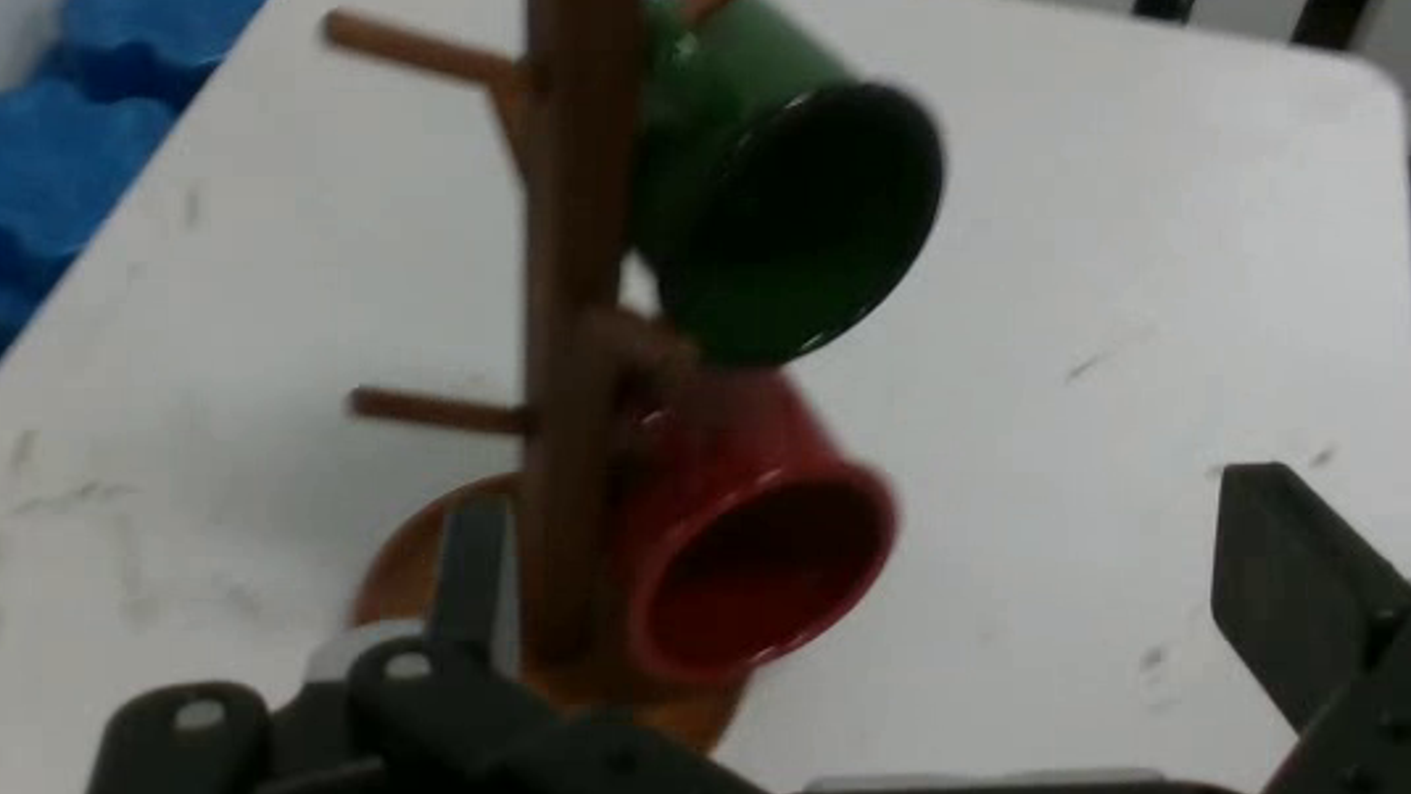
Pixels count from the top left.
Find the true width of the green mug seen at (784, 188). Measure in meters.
0.085 m
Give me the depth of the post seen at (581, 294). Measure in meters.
0.436 m
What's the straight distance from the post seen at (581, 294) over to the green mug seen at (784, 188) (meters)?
0.068 m
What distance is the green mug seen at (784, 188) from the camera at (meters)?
0.455 m
